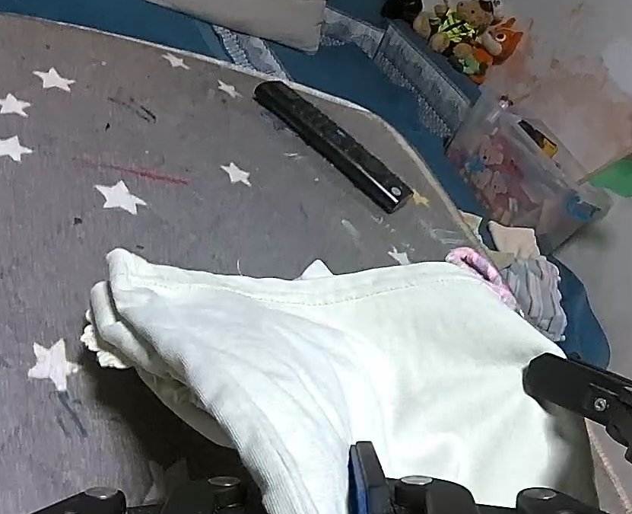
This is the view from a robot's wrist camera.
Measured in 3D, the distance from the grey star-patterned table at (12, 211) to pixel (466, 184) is 1.38 meters.
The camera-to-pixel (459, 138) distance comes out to 1.56 meters.
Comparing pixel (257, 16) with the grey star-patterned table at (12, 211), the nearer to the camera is the grey star-patterned table at (12, 211).
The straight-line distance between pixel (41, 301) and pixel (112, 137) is 0.15 meters.
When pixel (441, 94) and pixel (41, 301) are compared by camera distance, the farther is pixel (441, 94).
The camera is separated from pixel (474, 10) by 1.80 meters.
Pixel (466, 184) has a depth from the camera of 1.51 meters.
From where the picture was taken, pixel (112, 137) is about 0.34 meters away.
